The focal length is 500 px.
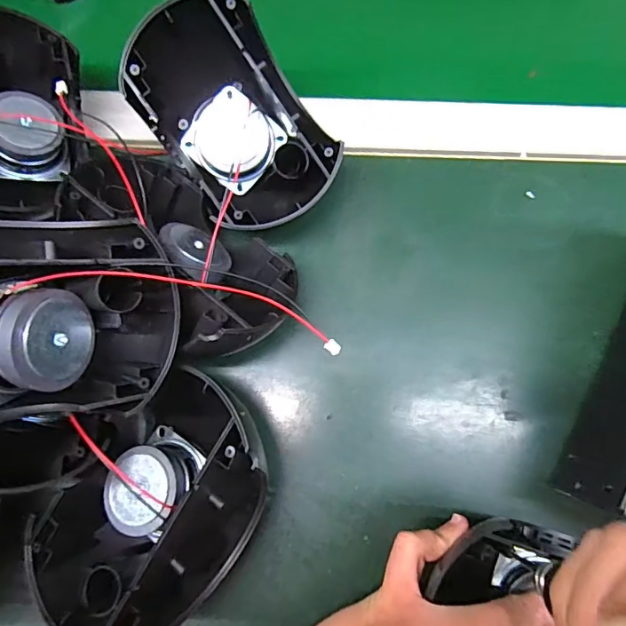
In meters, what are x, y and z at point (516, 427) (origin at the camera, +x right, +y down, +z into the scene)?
(0.129, 0.072, 0.314)

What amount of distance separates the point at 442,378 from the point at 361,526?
103mm

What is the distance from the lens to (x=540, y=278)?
32.9 centimetres

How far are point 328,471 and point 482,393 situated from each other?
0.11 meters

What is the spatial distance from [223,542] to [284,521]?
0.130 feet

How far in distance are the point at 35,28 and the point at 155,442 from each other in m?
0.27

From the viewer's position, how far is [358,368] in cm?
32.4

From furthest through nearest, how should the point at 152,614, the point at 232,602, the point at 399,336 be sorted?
the point at 399,336 > the point at 232,602 > the point at 152,614

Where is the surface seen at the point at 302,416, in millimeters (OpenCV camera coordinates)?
(-6, 65, 315)

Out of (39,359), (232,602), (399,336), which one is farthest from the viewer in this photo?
(399,336)

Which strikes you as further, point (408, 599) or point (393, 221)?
point (393, 221)

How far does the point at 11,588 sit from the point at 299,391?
0.20 m

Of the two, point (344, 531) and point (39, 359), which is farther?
point (344, 531)

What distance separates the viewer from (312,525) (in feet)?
0.99

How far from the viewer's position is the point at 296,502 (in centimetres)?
30.5

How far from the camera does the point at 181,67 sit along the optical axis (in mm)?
295

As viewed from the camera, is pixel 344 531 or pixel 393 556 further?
pixel 344 531

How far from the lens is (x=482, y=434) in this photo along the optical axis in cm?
31.5

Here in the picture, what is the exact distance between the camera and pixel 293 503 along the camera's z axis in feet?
1.00

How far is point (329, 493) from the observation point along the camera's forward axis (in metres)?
0.31

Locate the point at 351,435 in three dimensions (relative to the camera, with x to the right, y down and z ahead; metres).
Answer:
(0.025, 0.077, 0.316)

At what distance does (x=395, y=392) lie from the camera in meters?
0.32

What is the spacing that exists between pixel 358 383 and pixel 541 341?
121 mm
